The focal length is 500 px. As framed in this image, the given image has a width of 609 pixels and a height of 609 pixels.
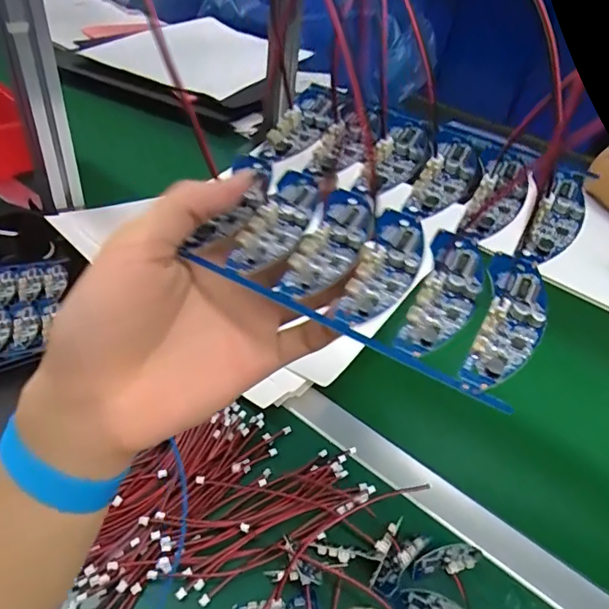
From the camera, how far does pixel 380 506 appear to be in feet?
1.407

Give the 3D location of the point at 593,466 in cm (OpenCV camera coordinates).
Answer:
(37.2, 20.9, 64.7)

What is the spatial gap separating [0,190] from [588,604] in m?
0.918

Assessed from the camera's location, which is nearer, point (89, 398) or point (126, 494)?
point (89, 398)

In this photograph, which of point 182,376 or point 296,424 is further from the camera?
point 296,424

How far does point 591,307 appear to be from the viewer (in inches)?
25.52

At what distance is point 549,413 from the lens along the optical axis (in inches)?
25.92

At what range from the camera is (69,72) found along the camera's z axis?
3.758 ft

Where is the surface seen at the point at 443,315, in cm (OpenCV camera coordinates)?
(5.6, 0.5, 20.2)

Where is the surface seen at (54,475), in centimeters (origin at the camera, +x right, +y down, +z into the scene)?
(-11.0, 7.6, 22.1)

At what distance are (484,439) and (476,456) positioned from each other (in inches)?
0.93

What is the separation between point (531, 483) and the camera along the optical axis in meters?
0.657

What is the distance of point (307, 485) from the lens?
0.457m

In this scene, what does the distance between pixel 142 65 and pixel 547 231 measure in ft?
3.361

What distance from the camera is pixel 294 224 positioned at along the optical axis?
0.229 metres

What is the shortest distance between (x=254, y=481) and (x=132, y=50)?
949mm

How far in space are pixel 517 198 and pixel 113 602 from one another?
392mm

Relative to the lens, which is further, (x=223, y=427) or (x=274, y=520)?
(x=223, y=427)

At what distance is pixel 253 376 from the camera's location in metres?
0.242

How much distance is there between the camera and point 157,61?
1.010 metres

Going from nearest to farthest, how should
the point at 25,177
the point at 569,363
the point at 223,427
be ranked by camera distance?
the point at 223,427 → the point at 569,363 → the point at 25,177

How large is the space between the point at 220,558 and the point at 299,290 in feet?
0.980

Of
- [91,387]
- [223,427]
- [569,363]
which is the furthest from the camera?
[569,363]
